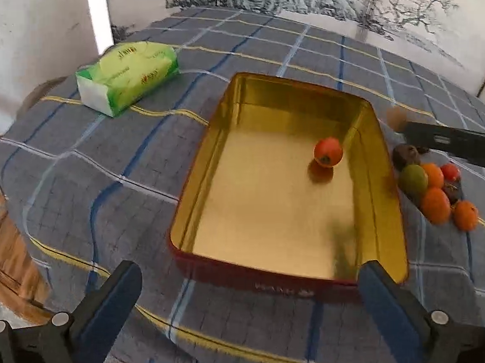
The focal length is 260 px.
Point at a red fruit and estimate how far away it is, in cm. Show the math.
Pixel: (327, 152)
Edge pixels: (324, 138), (331, 167)
Size in the image = √((331 - 324)² + (167 - 138)²) = 30 px
True size ≈ 3.1 cm
Depth = focal length × true size / size in the image = 260 × 3.1 / 30 = 26.9 cm
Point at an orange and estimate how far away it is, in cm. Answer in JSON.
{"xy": [435, 207], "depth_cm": 22.7}
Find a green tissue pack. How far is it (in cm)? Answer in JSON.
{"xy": [133, 68], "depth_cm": 29.5}
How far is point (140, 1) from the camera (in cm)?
72.9
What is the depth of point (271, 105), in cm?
32.7
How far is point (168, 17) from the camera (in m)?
0.59
